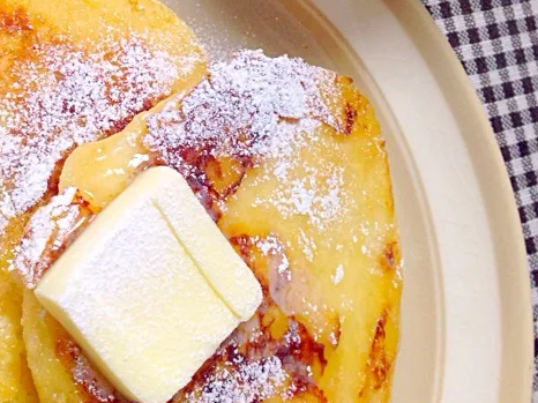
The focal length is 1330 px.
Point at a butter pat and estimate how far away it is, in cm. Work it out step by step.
Location: (151, 289)
Opposite edges: (133, 400), (170, 169)
Size in pixels = sqrt((170 - 133)^2 + (400 - 169)^2) = 234 px
Real size ≈ 5.5 cm
Distance from the camera = focal length * real size / size in pixels = 1330 * 5.5 / 234 = 31.3 cm
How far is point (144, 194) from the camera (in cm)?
31.5
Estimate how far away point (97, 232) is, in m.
0.311
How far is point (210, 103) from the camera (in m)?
0.339
